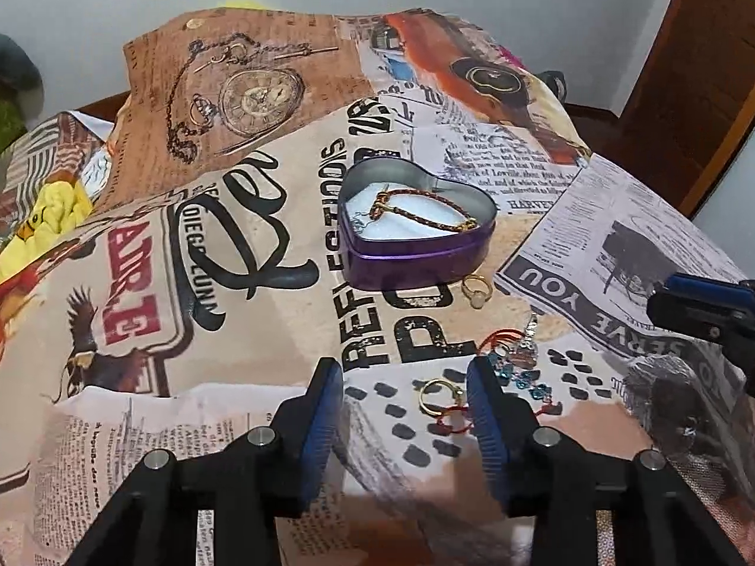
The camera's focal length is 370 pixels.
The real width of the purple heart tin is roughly 9.0 centimetres.
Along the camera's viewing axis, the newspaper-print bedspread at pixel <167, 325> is 18.1 centimetres out.
